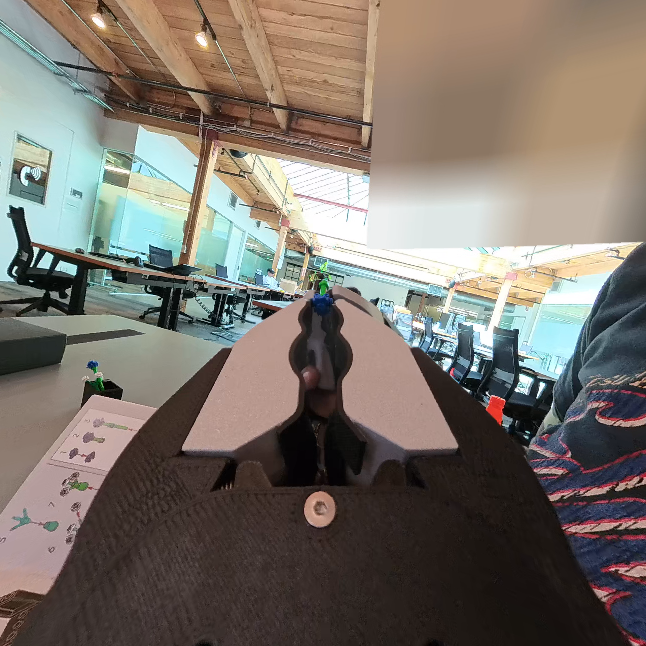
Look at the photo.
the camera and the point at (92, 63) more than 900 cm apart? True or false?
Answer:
false
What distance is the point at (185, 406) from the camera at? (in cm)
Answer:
7.4 cm
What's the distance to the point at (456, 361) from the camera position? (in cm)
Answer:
332.5 cm
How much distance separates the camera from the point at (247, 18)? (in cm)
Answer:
254.4 cm
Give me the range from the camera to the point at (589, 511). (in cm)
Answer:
12.1 cm
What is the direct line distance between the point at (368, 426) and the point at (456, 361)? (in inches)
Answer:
144.3 in
